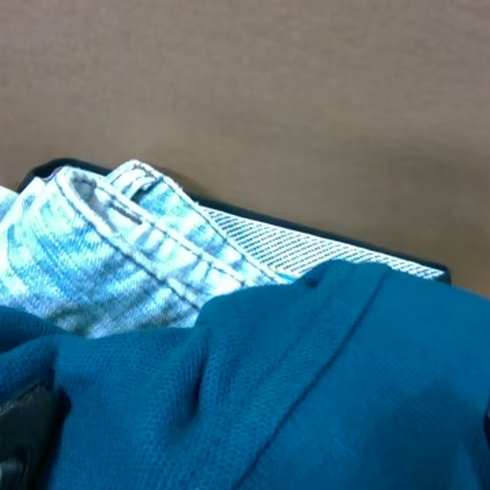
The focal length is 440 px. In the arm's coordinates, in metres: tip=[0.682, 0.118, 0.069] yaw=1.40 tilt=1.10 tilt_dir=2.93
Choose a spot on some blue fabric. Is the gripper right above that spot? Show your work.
Blue fabric: at (262, 403)
Where the gripper would land: (270, 402)
Gap right in the picture ≈ -0.002 m
Gap up in the picture ≈ -0.002 m
Picture right, in the arm's axes = (cos(yaw), sin(yaw)) = (cos(1.40), sin(1.40)) = (0.170, 0.985)
Picture up, in the arm's axes = (-sin(yaw), cos(yaw)) = (-0.985, 0.170)
Move = gap right * picture right + gap up * picture up = -0.002 * (0.170, 0.985) + (-0.002) * (-0.985, 0.170) = (0.002, -0.002) m
Goal = tip + move = (0.682, 0.118) + (0.002, -0.002) = (0.684, 0.116) m
Length of the move = sqrt(0.002^2 + (-0.002)^2) = 0.003 m
Lined up (within 0.02 m)? 0.003 < 0.02, so yes
